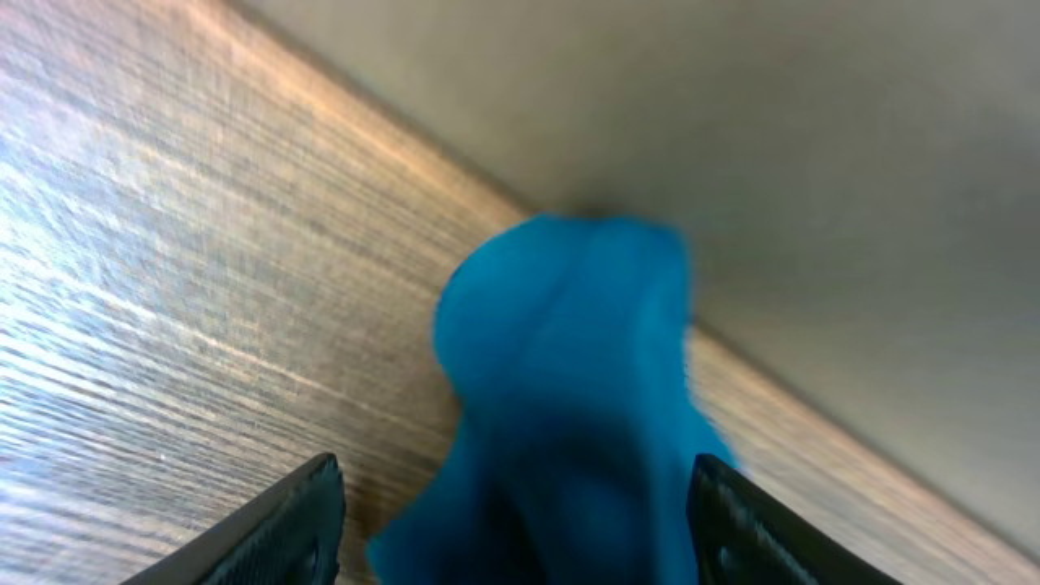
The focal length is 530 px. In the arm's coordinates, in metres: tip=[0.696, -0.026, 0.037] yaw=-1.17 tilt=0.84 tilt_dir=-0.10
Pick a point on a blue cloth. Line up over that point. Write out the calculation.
Blue cloth: pixel (550, 506)
Where the gripper would land: (449, 468)
Error right in the image ≈ 0.019 m
Error up in the image ≈ -0.007 m
Image right, in the arm's axes = (cos(yaw), sin(yaw)) = (cos(-1.17), sin(-1.17)) = (0.390, -0.921)
Image up, in the arm's axes = (-sin(yaw), cos(yaw)) = (0.921, 0.390)
Move = error right * image right + error up * image up = 0.019 * (0.390, -0.921) + (-0.007) * (0.921, 0.390) = (0.001, -0.020) m
New position = tip + move = (0.696, -0.026) + (0.001, -0.020) = (0.697, -0.046) m
Length of the move = sqrt(0.001^2 + (-0.020)^2) = 0.02002 m
Already lined up (within 0.02 m)? 0.02002 >= 0.02, so no
